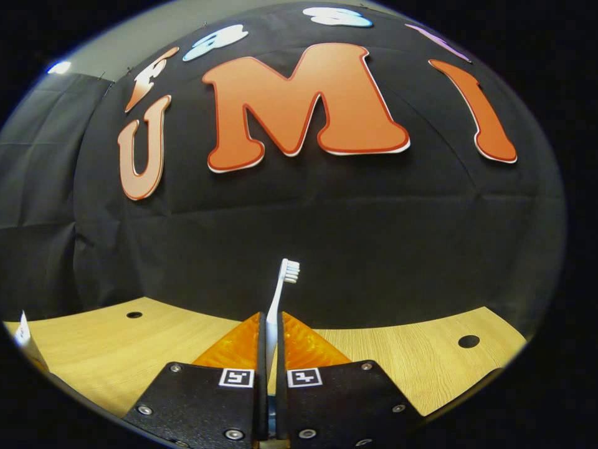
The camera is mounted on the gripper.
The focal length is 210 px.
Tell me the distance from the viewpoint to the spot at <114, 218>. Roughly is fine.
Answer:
Roughly 0.47 m.
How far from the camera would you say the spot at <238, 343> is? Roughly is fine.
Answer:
Roughly 0.09 m.
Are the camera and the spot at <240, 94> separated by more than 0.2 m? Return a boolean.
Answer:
True
